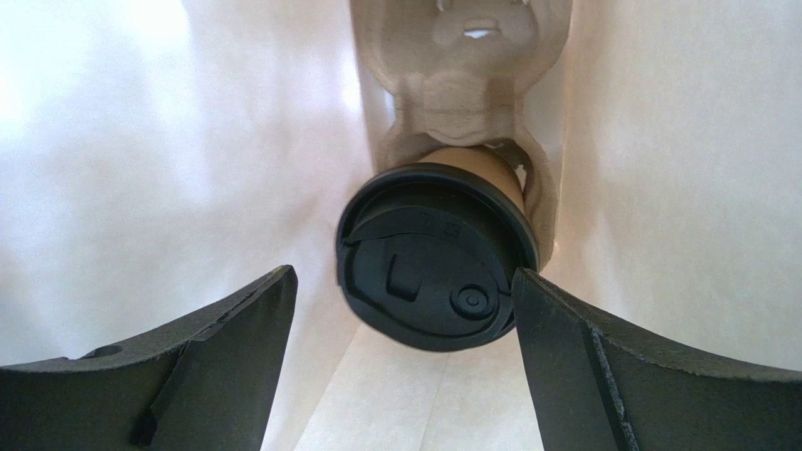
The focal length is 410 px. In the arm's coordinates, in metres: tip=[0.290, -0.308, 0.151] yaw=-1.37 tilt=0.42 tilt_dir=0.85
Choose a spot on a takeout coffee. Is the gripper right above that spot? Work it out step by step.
Takeout coffee: at (433, 268)
Going straight down, the gripper lands at: (413, 262)
Offset right in the picture ≈ 0.008 m
Offset up in the picture ≈ -0.001 m
Picture right, in the arm's axes = (cos(yaw), sin(yaw)) = (cos(-1.37), sin(-1.37)) = (0.199, -0.980)
Picture up, in the arm's axes = (-sin(yaw), cos(yaw)) = (0.980, 0.199)
Move = offset right × picture right + offset up × picture up = 0.008 × (0.199, -0.980) + (-0.001) × (0.980, 0.199) = (0.001, -0.008) m
Goal = tip + move = (0.290, -0.308) + (0.001, -0.008) = (0.291, -0.316) m
Distance to move = √(0.001² + (-0.008)²) = 0.008 m
Lined up (within 0.02 m)? 0.008 < 0.02, so yes
